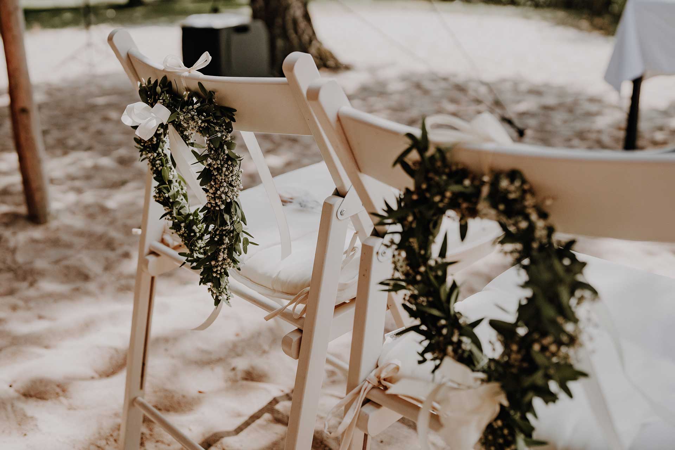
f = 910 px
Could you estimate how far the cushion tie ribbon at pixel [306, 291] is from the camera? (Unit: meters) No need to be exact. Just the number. 1.4
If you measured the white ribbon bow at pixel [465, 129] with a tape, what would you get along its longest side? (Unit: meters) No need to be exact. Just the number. 0.1
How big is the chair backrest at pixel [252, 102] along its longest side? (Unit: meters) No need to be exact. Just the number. 0.5
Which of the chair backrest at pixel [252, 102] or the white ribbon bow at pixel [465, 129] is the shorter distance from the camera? white ribbon bow
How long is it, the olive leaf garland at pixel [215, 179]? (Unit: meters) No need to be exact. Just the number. 0.4
